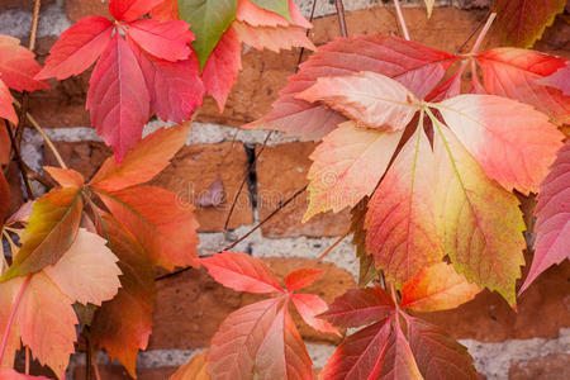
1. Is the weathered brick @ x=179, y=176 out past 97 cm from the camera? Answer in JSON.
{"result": false}
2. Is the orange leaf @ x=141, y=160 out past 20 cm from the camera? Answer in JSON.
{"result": true}
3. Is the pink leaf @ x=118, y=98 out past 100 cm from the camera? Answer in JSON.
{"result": false}
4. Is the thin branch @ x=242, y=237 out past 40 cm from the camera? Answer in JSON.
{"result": true}
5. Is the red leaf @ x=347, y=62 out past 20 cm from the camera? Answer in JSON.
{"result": true}
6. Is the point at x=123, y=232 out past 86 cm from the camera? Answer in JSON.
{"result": false}
